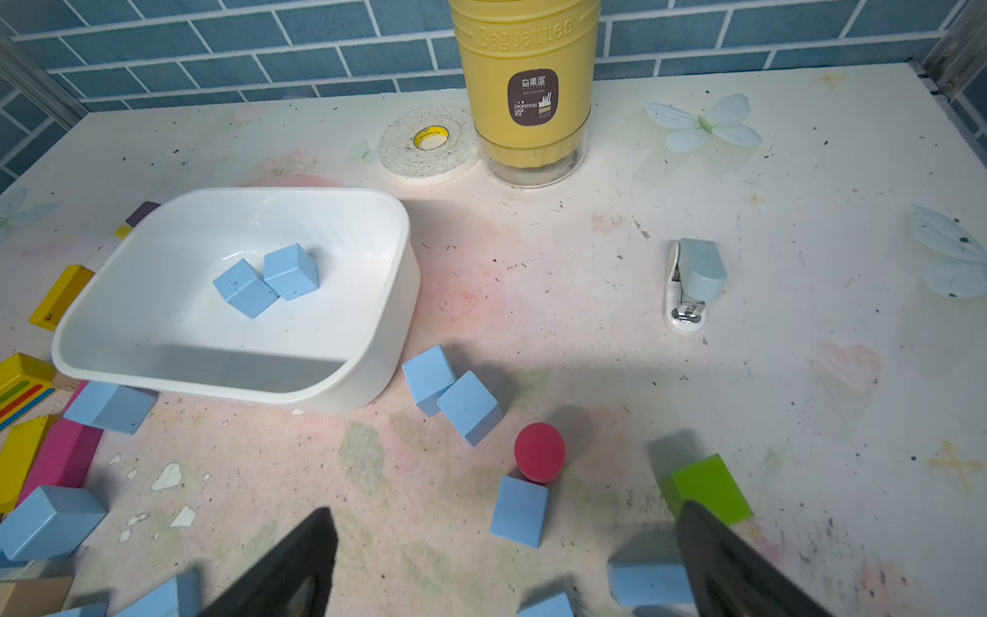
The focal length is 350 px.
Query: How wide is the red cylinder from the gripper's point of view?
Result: approximately 30 millimeters
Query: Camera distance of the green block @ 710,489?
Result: approximately 183 millimeters
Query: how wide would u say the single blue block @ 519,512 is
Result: approximately 29 millimeters
